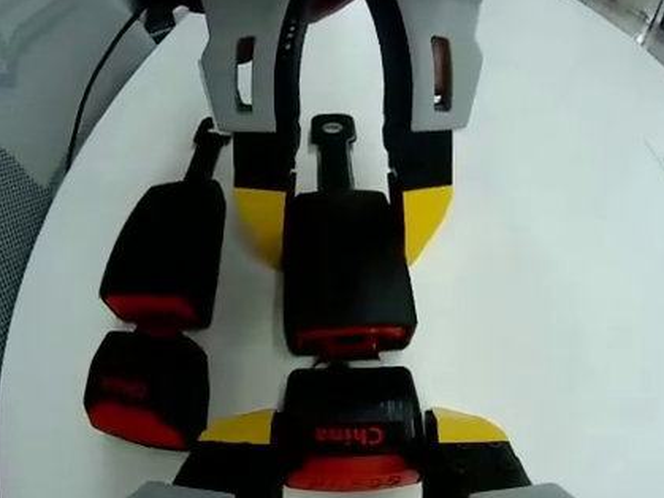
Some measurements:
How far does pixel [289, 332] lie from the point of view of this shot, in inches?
Estimated at 4.9 in.

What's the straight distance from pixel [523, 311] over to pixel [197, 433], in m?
approx 0.166 m

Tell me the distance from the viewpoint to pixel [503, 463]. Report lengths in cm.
Its depth is about 6.5 cm.

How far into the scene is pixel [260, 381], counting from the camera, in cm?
Looks like 13.5 cm.

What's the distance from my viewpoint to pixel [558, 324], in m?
0.151 m from the camera.

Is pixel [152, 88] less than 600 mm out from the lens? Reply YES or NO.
YES

